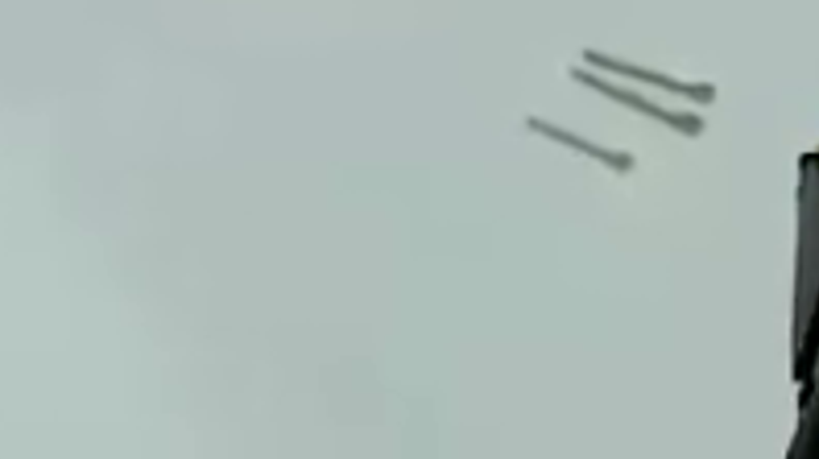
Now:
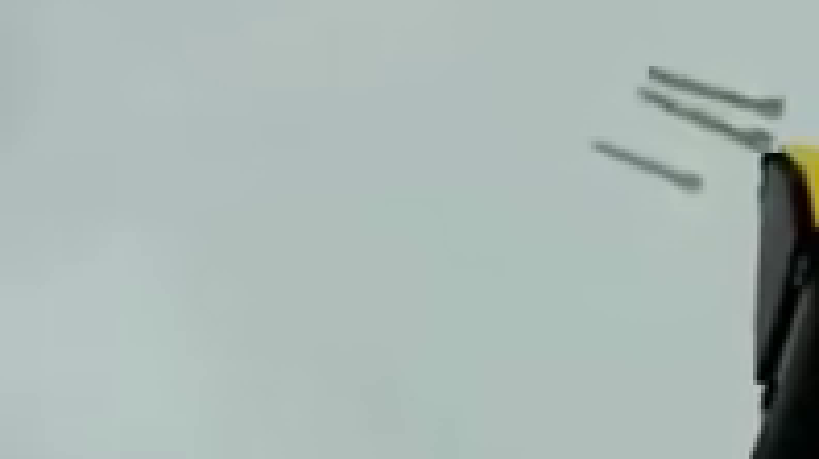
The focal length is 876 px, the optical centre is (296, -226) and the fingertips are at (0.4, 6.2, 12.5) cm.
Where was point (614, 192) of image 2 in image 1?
[549, 171]
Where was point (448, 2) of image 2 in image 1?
out of view
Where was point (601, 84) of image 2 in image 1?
[538, 64]
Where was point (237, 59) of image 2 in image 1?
[181, 28]
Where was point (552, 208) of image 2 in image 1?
[496, 192]
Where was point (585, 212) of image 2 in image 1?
[527, 196]
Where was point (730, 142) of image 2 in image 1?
[661, 124]
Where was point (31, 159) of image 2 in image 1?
out of view
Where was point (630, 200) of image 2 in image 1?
[564, 180]
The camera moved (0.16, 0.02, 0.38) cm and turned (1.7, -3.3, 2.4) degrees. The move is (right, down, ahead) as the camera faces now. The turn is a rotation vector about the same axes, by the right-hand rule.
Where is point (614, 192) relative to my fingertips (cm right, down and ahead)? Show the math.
In image 1: (549, 171)
Lens distortion: too large to triangulate
Depth ≈ 23.7 cm
Right of the camera ≈ 9.9 cm
Down from the camera ≈ 13.0 cm
From the fingertips = (right, down, depth) - fingertips = (9.9, 13.0, 23.7) - (0.4, 6.2, 12.5) = (9.5, 6.8, 11.2) cm
Would closing now pinch that exact spot? no
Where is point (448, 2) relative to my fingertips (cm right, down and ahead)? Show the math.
In image 1: out of view, so can't triangulate
Depth ≈ 33.7 cm
Right of the camera ≈ 6.1 cm
Down from the camera ≈ 9.1 cm
From the fingertips = (right, down, depth) - fingertips = (6.1, 9.1, 33.7) - (0.4, 6.2, 12.5) = (5.7, 2.9, 21.2) cm
Would closing now pinch that exact spot? no
